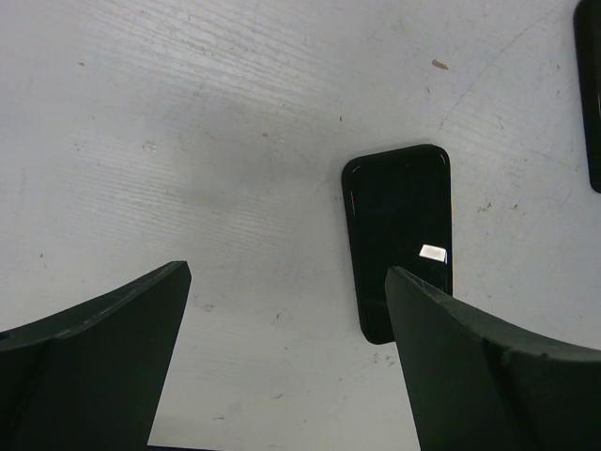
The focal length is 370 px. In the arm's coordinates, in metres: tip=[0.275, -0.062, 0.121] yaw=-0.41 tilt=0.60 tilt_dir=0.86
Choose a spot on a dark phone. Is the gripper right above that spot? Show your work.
Dark phone: pixel (592, 94)
Going straight down, the gripper lands at: (261, 206)
Offset right in the picture ≈ 0.238 m
Offset up in the picture ≈ 0.075 m
Picture right, in the arm's axes = (cos(yaw), sin(yaw)) = (cos(-0.41), sin(-0.41)) = (0.917, -0.399)
Picture up, in the arm's axes = (-sin(yaw), cos(yaw)) = (0.399, 0.917)
Move = offset right × picture right + offset up × picture up = 0.238 × (0.917, -0.399) + 0.075 × (0.399, 0.917) = (0.248, -0.026) m
Target = tip + move = (0.275, -0.062) + (0.248, -0.026) = (0.523, -0.088) m
Length of the move = √(0.248² + (-0.026)²) = 0.249 m
Lined up (within 0.02 m)? 0.249 ≥ 0.02, so no
